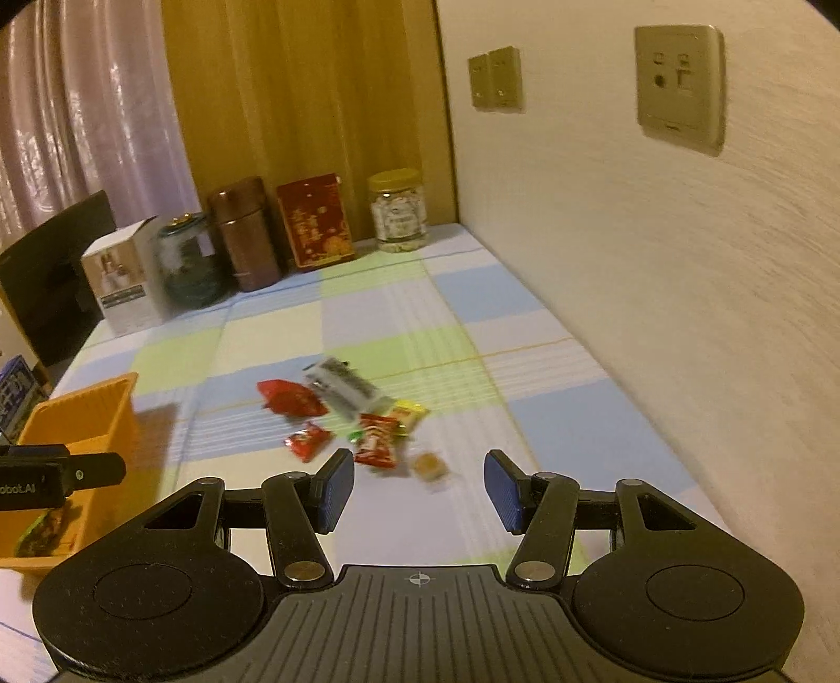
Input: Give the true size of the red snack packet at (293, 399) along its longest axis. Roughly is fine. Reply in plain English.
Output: 3 inches or so.
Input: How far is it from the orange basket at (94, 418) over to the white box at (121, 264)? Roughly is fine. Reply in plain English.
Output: The distance is about 12 inches.
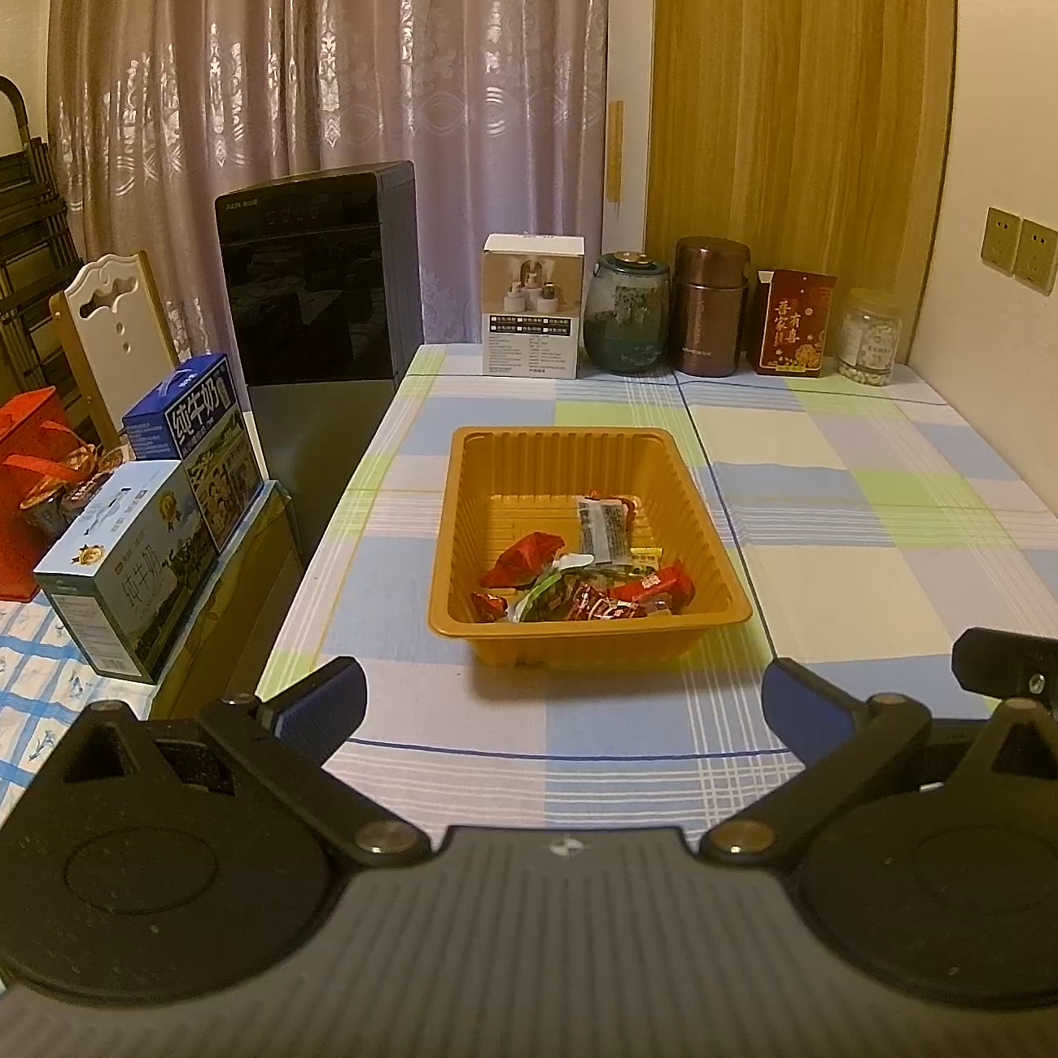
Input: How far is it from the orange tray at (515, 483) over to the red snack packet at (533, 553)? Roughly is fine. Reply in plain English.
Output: The distance is about 6 inches.
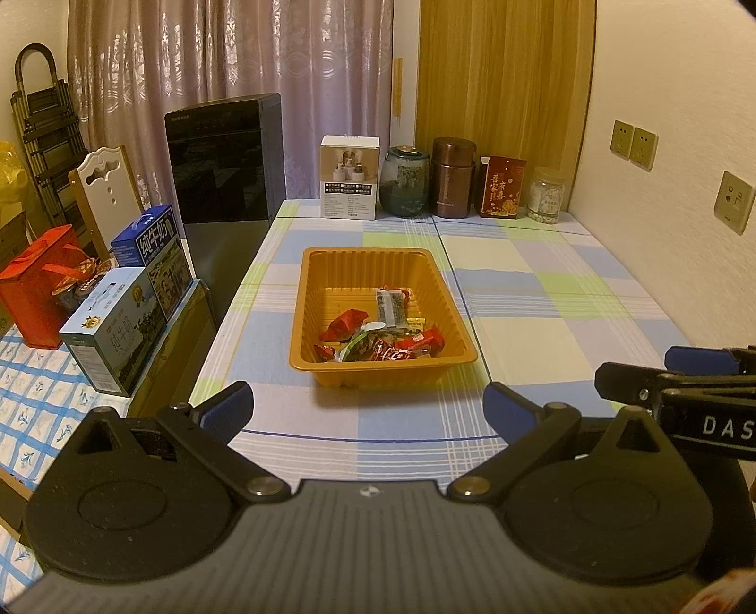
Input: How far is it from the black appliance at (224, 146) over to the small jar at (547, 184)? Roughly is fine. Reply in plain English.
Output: The distance is about 36 inches.
